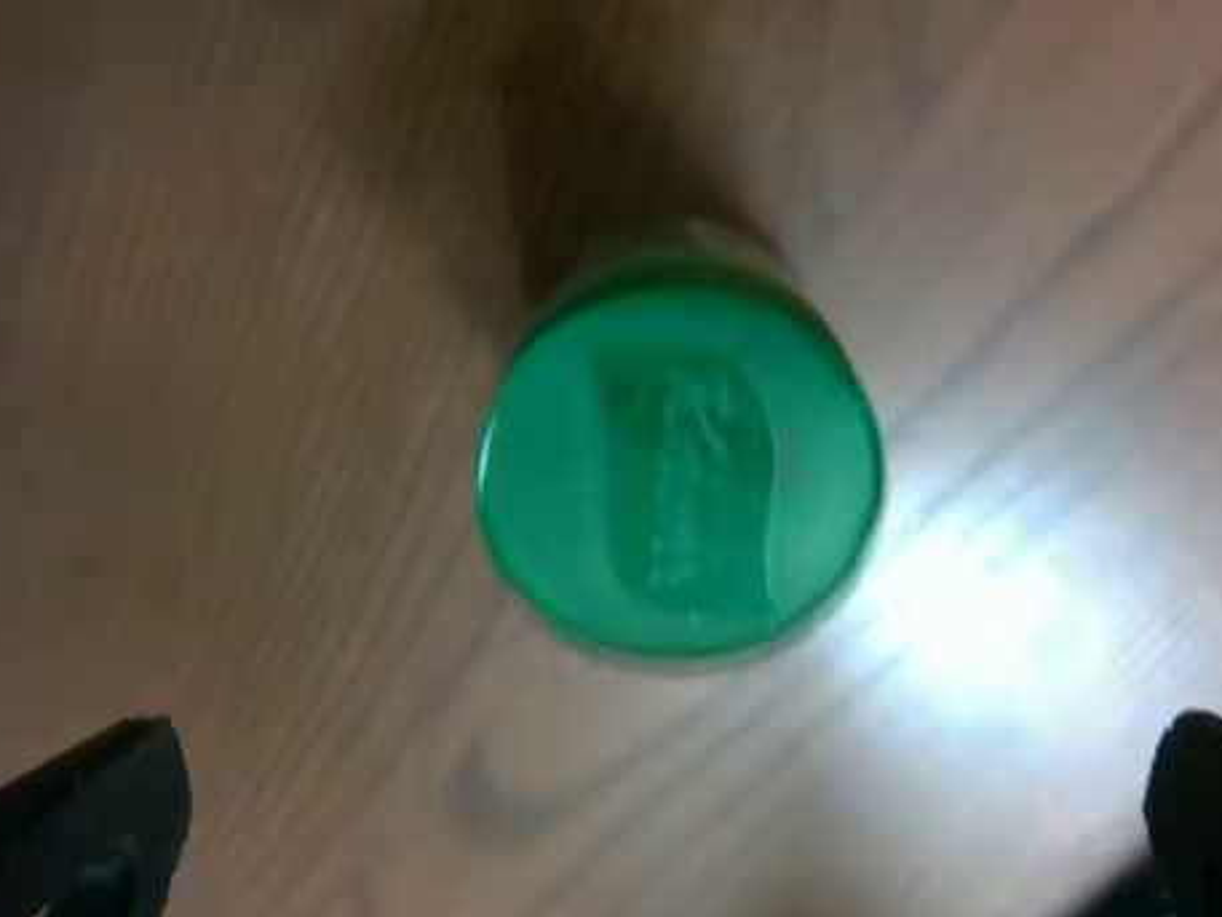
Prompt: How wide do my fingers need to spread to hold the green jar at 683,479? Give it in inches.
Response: 2.6in

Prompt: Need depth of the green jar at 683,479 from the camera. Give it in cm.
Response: 13.5cm

